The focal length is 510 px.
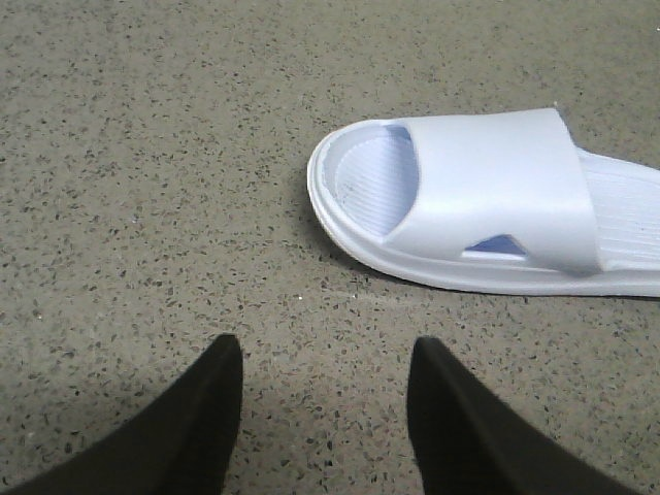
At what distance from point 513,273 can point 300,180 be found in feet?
0.384

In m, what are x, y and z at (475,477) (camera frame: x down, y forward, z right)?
(0.037, 0.075, 0.021)

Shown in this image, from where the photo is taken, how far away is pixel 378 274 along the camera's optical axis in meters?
0.250

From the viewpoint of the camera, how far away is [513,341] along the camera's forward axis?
0.804 feet

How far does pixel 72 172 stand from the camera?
9.62 inches

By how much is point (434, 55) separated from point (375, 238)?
19.6 cm

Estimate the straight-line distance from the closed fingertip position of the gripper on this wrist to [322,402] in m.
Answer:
0.101

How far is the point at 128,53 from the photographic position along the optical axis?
298 mm

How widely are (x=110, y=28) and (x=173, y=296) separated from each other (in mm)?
183

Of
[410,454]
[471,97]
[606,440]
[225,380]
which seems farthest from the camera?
[471,97]

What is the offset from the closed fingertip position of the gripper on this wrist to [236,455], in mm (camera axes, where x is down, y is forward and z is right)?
(52, 75, -35)

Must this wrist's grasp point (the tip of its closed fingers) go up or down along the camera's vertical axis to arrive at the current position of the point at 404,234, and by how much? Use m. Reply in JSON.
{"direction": "up", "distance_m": 0.030}

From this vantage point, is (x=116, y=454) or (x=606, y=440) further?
(x=606, y=440)

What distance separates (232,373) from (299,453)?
0.114m

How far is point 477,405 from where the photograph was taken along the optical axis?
0.085m

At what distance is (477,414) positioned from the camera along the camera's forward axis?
8.2 cm

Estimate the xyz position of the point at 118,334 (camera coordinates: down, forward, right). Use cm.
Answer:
(4.3, 20.6, -8.6)

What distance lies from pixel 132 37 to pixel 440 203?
0.212 metres

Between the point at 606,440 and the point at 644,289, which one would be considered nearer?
the point at 606,440

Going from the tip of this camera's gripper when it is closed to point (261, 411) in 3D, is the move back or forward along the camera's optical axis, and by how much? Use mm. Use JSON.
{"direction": "forward", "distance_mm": 85}

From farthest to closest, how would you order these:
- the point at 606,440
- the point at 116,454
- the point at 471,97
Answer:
the point at 471,97 > the point at 606,440 > the point at 116,454

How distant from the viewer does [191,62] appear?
0.305 metres

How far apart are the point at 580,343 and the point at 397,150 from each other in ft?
0.434

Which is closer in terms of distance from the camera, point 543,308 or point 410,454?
point 410,454

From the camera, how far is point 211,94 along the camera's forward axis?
0.294 m

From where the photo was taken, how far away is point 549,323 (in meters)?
0.256

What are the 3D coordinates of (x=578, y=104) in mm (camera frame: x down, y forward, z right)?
(-88, 368, 177)
